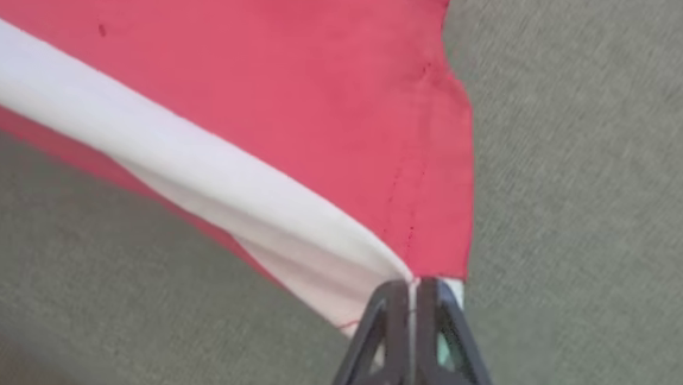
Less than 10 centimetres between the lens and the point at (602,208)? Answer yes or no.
No

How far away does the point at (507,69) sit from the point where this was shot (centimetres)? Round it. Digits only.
21

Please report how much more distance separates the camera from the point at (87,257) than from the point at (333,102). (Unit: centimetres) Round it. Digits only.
3

